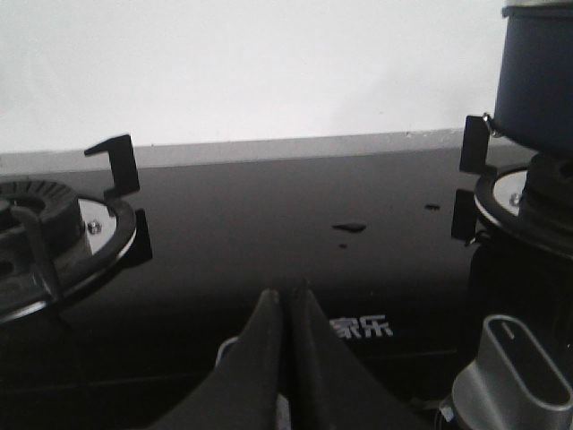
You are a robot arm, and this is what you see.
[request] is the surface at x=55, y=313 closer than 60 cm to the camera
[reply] yes
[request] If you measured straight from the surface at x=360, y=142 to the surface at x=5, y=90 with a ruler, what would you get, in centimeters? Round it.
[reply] 42 cm
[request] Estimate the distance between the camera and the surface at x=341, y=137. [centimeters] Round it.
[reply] 56 cm
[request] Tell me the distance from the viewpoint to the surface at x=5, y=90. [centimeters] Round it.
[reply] 51 cm
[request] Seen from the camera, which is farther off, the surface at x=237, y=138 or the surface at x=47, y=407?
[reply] the surface at x=237, y=138
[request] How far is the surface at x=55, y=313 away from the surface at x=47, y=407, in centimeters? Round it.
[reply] 7 cm
